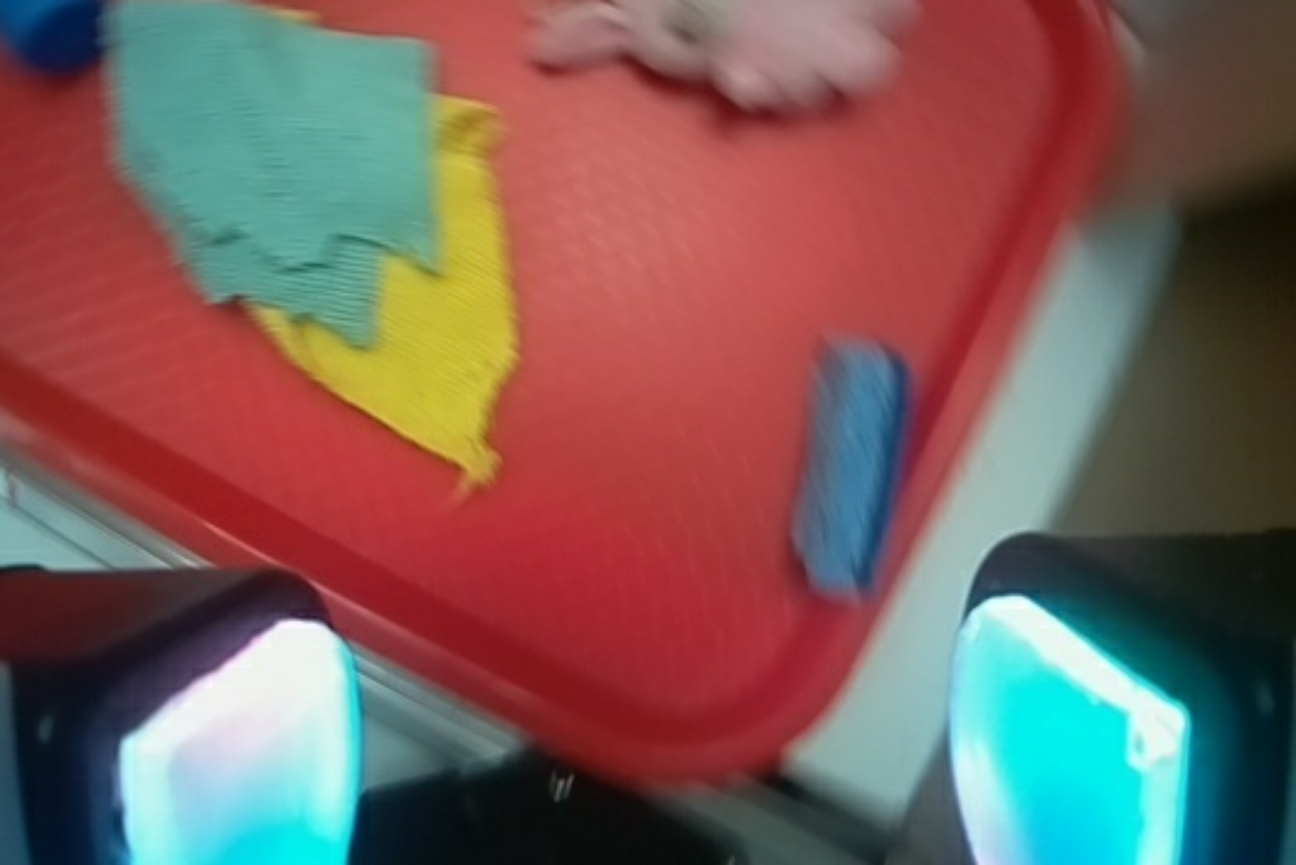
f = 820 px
Along the camera's viewing axis, the cloth at (274, 134) is 27.5 cm out.
A grasp on the cloth at (274, 134) requires a jaw opening of about 10.8 cm.
